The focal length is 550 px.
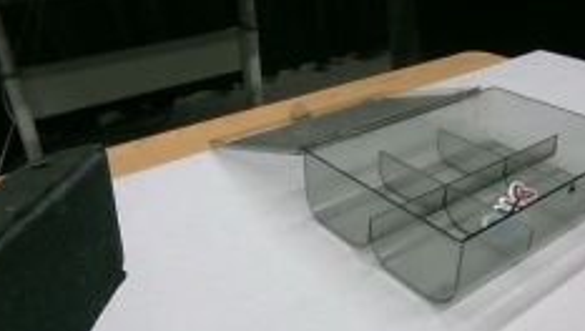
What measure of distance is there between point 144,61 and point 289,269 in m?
1.684

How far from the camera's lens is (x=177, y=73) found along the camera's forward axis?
6.373 ft

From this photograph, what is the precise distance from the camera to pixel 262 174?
39.8 cm

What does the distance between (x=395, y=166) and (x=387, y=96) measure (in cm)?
16.9

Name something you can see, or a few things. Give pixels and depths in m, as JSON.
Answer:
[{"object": "box", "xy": [470, 184], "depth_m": 0.335}]

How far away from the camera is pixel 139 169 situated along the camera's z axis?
436 millimetres

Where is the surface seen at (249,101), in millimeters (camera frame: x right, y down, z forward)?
(-151, -233, 2021)

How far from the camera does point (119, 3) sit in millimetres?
2053

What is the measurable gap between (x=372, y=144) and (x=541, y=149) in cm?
12.1

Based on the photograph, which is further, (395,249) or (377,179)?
(377,179)

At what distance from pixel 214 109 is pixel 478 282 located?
205.4 centimetres

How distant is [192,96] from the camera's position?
239.6cm

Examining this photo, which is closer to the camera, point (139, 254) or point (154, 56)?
point (139, 254)

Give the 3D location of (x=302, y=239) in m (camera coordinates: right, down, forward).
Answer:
(0.007, 0.044, 0.324)

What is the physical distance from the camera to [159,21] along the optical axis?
2.146 meters

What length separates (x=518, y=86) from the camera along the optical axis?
0.543 metres

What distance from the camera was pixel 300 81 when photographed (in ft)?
8.480

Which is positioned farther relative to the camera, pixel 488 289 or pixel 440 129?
pixel 440 129
